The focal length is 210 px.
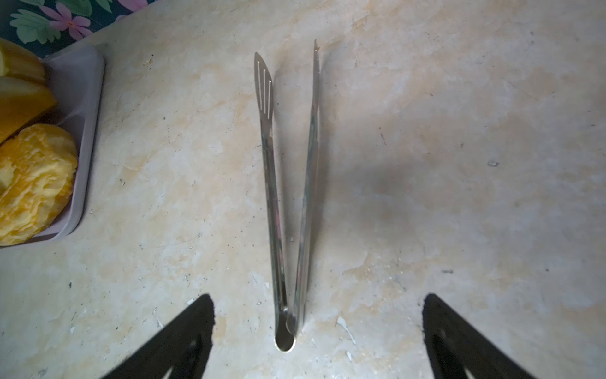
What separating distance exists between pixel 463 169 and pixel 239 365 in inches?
9.59

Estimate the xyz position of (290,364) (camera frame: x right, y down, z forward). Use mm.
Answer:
(-18, 138, 174)

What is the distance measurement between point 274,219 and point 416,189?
0.126 m

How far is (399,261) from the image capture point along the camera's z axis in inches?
6.62

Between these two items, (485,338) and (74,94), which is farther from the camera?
(74,94)

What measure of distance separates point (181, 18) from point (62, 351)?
40.7 cm

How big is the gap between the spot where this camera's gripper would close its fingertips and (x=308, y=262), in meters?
0.093

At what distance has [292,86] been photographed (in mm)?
227

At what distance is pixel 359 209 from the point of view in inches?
7.24

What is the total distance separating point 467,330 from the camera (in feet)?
0.210

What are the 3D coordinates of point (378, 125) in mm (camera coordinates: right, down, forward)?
(61, -50, 194)

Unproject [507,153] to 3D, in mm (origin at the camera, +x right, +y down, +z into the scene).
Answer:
(152, -23, 164)

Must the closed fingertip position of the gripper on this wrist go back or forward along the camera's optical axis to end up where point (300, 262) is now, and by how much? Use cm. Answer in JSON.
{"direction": "forward", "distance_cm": 9.3}

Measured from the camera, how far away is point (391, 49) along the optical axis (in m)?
0.207

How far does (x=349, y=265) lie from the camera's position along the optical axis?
0.581 ft

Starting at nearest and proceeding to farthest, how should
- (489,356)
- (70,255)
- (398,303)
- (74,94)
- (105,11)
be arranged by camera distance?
(489,356) < (398,303) < (70,255) < (74,94) < (105,11)

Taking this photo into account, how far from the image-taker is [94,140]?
292 millimetres

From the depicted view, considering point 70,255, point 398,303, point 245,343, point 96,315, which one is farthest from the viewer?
point 70,255

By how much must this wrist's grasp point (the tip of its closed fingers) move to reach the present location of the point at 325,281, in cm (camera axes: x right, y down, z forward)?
(0.6, 2.5, 8.5)

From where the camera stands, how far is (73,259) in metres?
0.258

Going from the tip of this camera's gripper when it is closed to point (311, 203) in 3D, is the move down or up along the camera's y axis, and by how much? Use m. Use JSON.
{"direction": "up", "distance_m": 0.035}

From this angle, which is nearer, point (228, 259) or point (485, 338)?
point (485, 338)

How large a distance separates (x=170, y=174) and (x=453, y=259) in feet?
0.957

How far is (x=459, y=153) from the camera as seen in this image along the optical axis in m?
0.173

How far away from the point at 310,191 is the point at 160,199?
17.8cm

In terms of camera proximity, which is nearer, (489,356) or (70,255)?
(489,356)

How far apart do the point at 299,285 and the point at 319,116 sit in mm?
149
